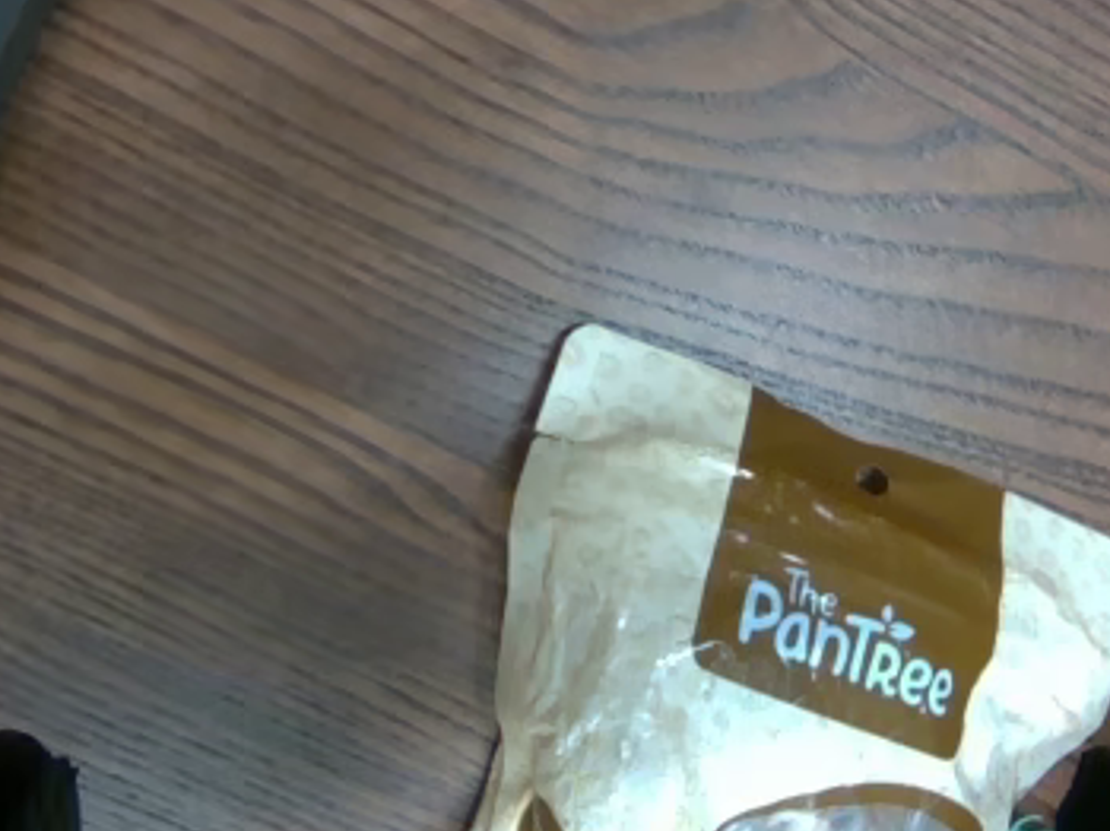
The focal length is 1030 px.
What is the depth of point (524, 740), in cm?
22.3
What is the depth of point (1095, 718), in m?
0.243
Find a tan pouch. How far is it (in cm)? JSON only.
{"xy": [813, 639], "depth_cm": 21.5}
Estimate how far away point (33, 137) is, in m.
0.221
